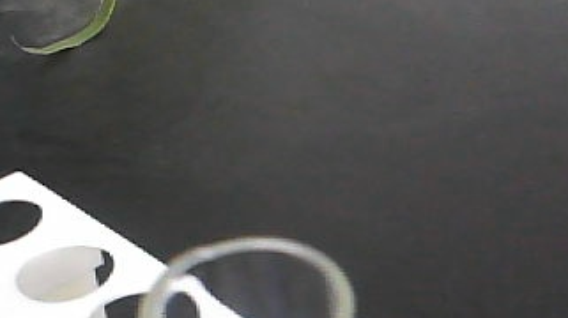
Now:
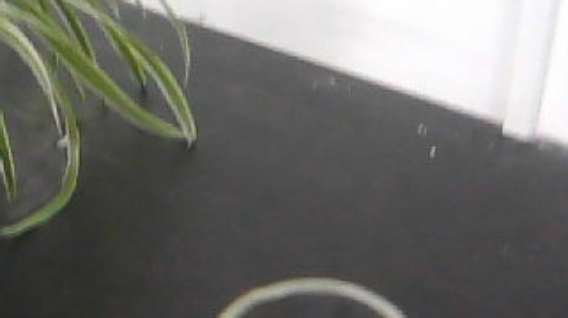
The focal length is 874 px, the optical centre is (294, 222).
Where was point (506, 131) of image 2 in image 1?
out of view
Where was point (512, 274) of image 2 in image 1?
out of view
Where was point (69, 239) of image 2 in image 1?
[106, 61]
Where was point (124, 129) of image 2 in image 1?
out of view
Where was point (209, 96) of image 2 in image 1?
out of view
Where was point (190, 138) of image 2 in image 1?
out of view
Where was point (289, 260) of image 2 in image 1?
[367, 78]
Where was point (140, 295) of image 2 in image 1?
[187, 113]
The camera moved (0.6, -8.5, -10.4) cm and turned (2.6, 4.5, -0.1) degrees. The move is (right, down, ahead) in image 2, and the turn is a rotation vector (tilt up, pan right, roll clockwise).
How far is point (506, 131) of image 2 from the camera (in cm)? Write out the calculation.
Match in image 1: out of view, so can't triangulate
Estimated depth ≈ 76.2 cm
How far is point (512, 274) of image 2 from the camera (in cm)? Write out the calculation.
Match in image 1: out of view, so can't triangulate
Estimated depth ≈ 59.0 cm
